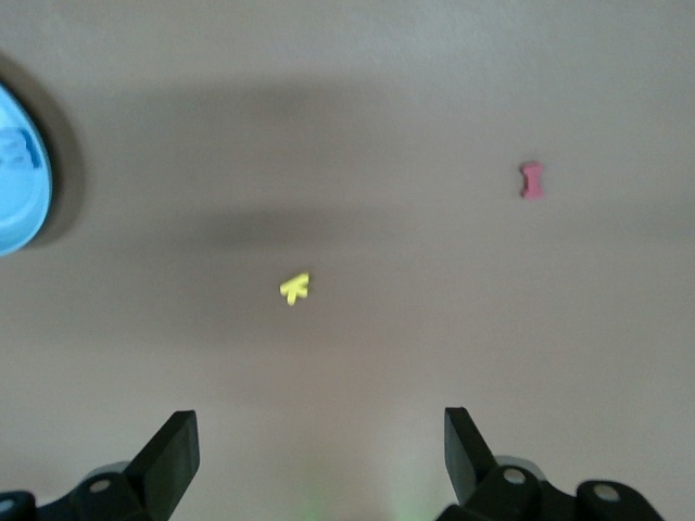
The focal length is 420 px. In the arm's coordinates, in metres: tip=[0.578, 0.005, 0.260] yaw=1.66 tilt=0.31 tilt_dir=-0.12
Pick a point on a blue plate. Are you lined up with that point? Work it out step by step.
Blue plate: pixel (25, 167)
Spot straight below the gripper: (352, 212)
Gap right in the image ≈ -0.308 m
Gap up in the image ≈ 0.048 m
Image right, in the arm's axes = (cos(yaw), sin(yaw)) = (cos(1.66), sin(1.66)) = (-0.089, 0.996)
Image up, in the arm's axes = (-sin(yaw), cos(yaw)) = (-0.996, -0.089)
Move = gap right * image right + gap up * image up = -0.308 * (-0.089, 0.996) + 0.048 * (-0.996, -0.089) = (-0.020, -0.311) m
New position = tip + move = (0.578, 0.005) + (-0.020, -0.311) = (0.558, -0.306) m
Length of the move = sqrt((-0.020)^2 + (-0.311)^2) = 0.312 m
Lined up (within 0.02 m)? 0.312 >= 0.02, so no
